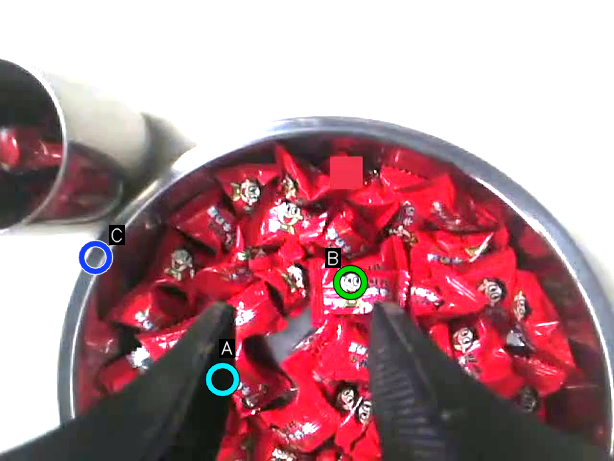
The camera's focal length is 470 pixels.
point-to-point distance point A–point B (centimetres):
10.2
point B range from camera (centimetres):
19.6
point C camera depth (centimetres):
20.7
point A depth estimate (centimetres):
10.1
